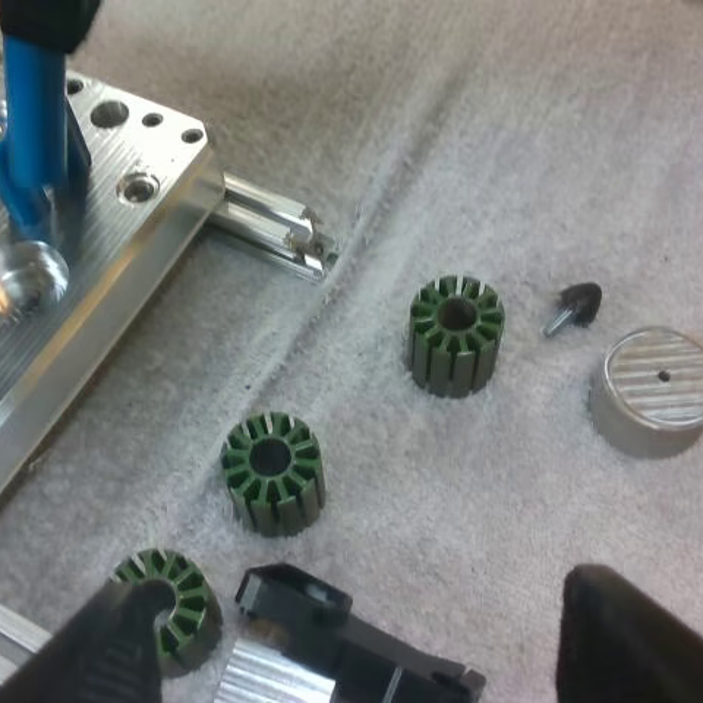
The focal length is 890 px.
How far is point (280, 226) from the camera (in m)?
0.411
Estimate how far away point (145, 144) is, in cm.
38.8
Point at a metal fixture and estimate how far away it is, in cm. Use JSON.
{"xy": [658, 384], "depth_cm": 35.5}
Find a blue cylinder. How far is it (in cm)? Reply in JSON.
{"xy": [37, 103], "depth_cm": 30.3}
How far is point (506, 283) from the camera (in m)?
0.411
